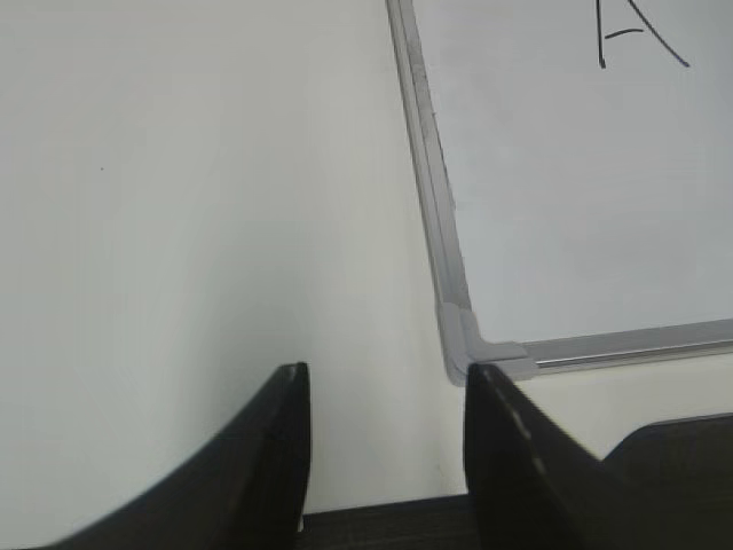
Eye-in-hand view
how far between the spot at (x=375, y=369) and the spot at (x=103, y=40)
(A) 224 mm (B) 353 mm (C) 143 mm (D) 555 mm
B

how far between the spot at (x=313, y=482) and the spot at (x=632, y=355)
(A) 296 mm (B) 195 mm (C) 129 mm (D) 450 mm
B

how far between the spot at (x=503, y=273) and the spot at (x=235, y=474)
(A) 519 mm (B) 295 mm (C) 96 mm (D) 168 mm
B

How far off is the spot at (x=632, y=355) from whoever took this picture?
(A) 670 mm (B) 1373 mm (C) 327 mm (D) 2811 mm
C

How far is the spot at (x=313, y=482) from me, looking through this camera?
(A) 450 mm (B) 309 mm
B

Of the spot at (x=275, y=415) and the spot at (x=103, y=40), which has the smaller depth?
(A) the spot at (x=275, y=415) (B) the spot at (x=103, y=40)
A

how far away is the spot at (x=503, y=273) from the camera in this shot
(A) 213 mm (B) 353 mm
B

